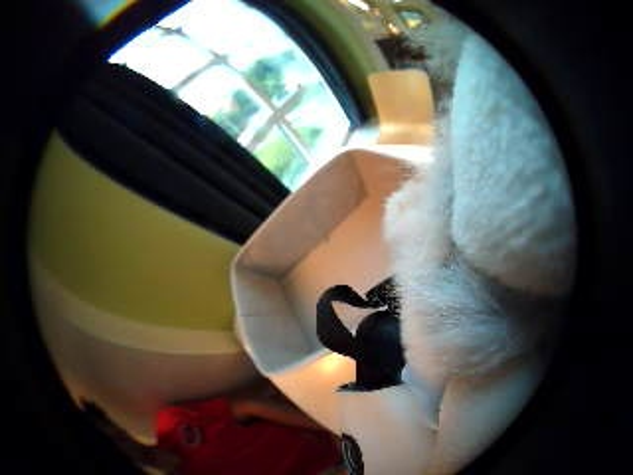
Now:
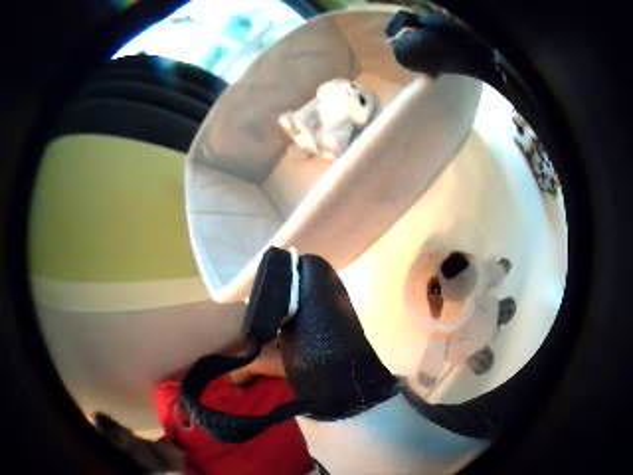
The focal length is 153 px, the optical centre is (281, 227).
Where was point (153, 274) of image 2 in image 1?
[177, 325]
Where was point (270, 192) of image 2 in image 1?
[286, 288]
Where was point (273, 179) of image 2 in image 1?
[291, 278]
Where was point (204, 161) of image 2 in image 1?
[244, 265]
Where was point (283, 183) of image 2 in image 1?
[299, 283]
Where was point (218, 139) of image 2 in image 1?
[257, 251]
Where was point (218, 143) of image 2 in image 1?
[256, 254]
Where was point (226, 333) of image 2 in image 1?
[230, 381]
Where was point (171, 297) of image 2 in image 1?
[193, 349]
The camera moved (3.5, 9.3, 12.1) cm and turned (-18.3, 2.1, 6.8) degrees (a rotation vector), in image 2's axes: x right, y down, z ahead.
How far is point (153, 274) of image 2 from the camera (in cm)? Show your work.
Match in image 1: (177, 325)
Lens distortion: too large to triangulate
Depth by eye ≈ 33.6 cm
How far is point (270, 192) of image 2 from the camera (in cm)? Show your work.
Match in image 1: (286, 288)
Lens distortion: small
Corrected for the turn = (286, 288) rotated by (18.3, -2.1, -6.8) degrees = (284, 236)
Shift in y = 236 - 192 = 44 px
Pixels from centre = 236 - 227 = 9 px
Depth = (focal length * move down - pixels from centre * move ahead) / shift = (153 * 9.3 - 9 * 12.1) / 44 = (1422.9 - 108.9) / 44 = 1314 / 44 = 29.9 cm
